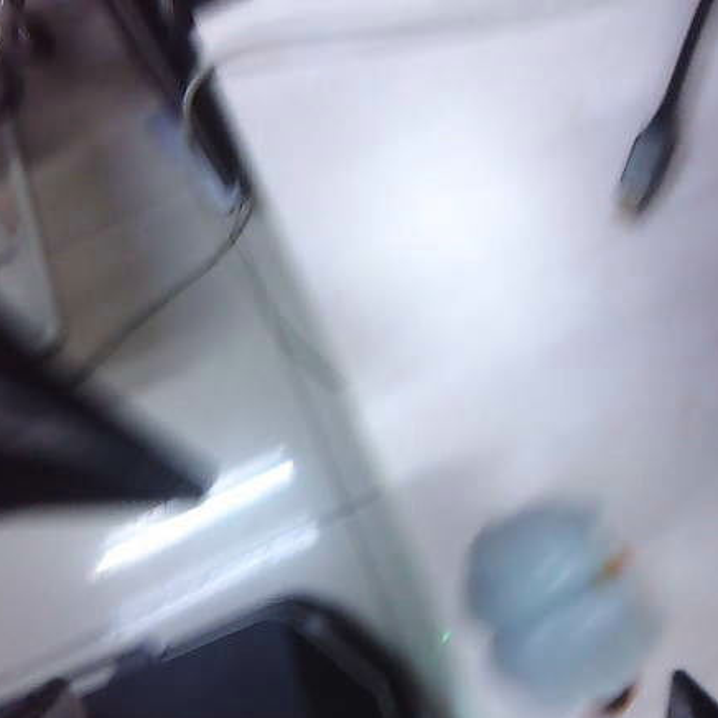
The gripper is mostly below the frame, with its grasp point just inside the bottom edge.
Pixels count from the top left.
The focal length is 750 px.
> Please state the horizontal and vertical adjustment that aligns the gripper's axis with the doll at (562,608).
Right 3.0 cm, then down 3.0 cm
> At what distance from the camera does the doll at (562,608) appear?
Roughly 14.6 cm
